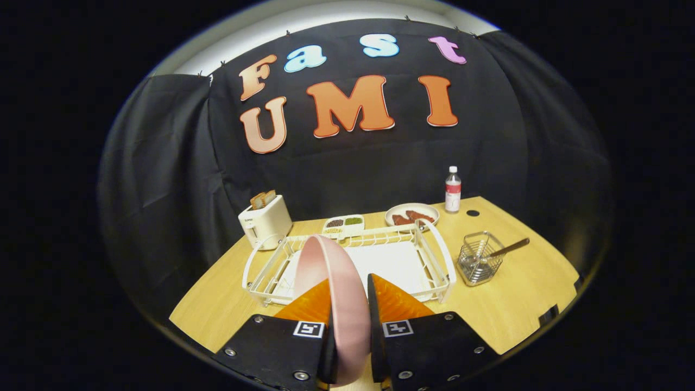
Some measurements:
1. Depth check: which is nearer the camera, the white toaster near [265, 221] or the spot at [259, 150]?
the white toaster near [265, 221]
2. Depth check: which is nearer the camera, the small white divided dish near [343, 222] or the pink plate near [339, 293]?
the pink plate
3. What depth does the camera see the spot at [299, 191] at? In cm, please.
about 81.9 centimeters
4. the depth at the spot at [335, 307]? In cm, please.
about 8.5 centimeters
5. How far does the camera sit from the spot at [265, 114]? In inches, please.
about 26.3 inches
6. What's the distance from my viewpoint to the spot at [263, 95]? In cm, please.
about 62.3 centimeters
